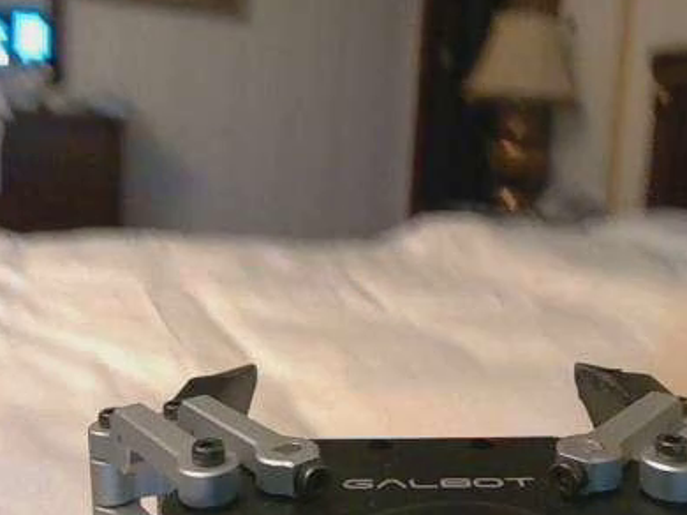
1. depth of the point at column 305, row 29
Use cm.
355
2. Which one's further back, the point at column 619, row 50 or the point at column 358, row 196?
point at column 358, row 196
3. Which of the two, the point at column 275, row 302 or the point at column 252, row 99, is further from the camera?
point at column 252, row 99
4. What's the distance to the point at column 356, row 62 from the camera position in cm?
370
5. I'd like to know the distance between the point at column 432, row 48 and the point at column 275, row 302. Use cm.
292
6. How much distance separates the camera from the point at column 432, row 48 in cm?
368
